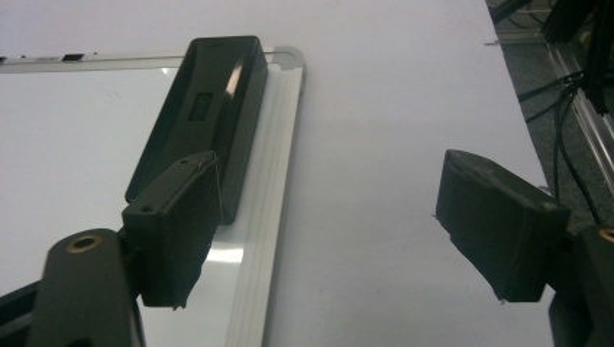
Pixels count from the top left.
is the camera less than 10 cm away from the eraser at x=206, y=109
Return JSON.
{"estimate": false}
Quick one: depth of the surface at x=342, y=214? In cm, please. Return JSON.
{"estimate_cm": 17.9}
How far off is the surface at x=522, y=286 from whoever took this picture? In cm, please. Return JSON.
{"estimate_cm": 7.3}
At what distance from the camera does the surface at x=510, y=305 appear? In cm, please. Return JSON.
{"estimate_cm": 14.5}
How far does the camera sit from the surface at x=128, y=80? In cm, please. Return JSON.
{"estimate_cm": 24.9}
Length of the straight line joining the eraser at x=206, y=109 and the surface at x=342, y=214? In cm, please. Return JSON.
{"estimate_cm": 9.9}
